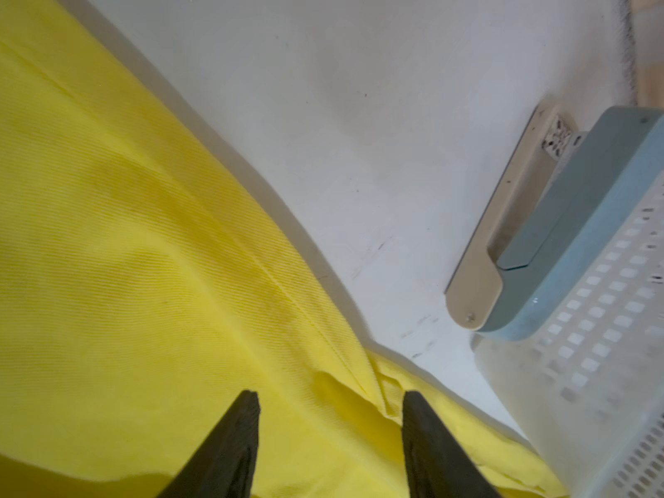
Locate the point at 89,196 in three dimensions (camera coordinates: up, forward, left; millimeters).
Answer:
(19, 108, 94)

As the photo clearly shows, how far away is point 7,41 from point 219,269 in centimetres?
9.8

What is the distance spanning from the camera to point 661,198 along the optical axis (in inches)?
7.56

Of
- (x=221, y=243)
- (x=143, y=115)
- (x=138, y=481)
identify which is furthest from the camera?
(x=138, y=481)

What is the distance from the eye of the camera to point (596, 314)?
0.579ft

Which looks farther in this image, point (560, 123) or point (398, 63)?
point (560, 123)

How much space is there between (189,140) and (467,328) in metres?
0.188

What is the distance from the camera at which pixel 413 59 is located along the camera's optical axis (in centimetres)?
14.7

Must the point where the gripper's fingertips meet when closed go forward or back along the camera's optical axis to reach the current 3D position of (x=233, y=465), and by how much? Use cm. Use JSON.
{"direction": "back", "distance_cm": 2.3}

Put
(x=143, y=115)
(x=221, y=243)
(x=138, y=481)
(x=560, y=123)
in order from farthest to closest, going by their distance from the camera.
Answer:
(x=560, y=123) → (x=138, y=481) → (x=221, y=243) → (x=143, y=115)

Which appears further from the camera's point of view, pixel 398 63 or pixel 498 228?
pixel 498 228

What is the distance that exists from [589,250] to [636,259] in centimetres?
5.4

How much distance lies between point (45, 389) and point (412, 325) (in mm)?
202

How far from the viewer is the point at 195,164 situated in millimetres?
116

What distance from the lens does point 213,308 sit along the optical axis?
13.8cm

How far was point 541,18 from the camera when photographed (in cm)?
17.2

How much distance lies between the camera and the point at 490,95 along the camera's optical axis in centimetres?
17.3

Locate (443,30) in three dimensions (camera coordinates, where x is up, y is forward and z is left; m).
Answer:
(0.110, 0.149, -0.060)

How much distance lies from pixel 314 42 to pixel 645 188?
7.56 inches

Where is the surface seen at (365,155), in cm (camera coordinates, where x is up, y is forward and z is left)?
(4.7, 15.1, -1.8)

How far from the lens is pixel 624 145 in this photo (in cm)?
14.6

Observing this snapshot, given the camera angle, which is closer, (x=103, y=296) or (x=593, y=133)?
(x=103, y=296)

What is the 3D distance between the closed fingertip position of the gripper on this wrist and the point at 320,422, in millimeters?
94

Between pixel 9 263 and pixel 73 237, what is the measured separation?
2.2 centimetres

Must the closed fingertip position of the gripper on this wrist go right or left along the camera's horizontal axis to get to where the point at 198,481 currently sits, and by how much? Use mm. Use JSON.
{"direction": "left", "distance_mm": 27}

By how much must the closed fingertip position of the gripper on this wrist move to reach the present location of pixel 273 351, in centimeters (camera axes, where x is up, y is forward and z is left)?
(-0.1, 5.5, 3.1)

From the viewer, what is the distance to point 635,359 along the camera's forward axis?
0.147 m
